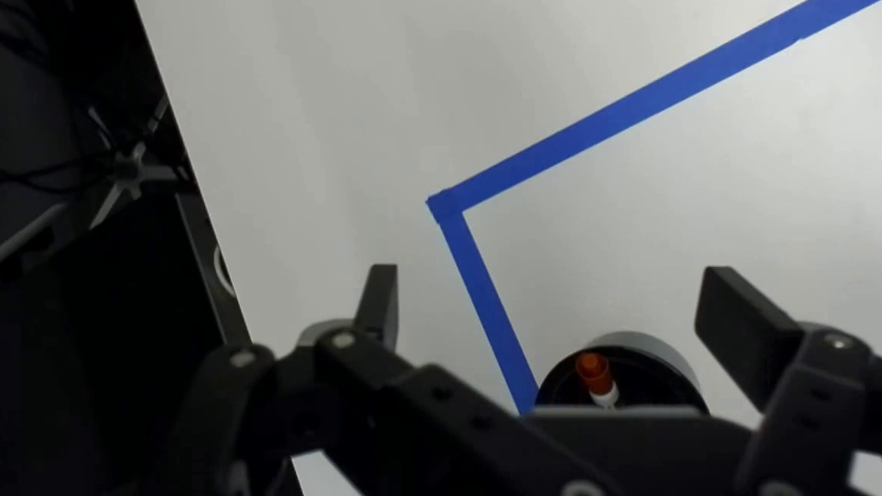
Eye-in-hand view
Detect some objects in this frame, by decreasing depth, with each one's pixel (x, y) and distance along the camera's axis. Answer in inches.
- blue tape: [519, 377], 18.1 in
- orange capped marker: [593, 368], 12.8 in

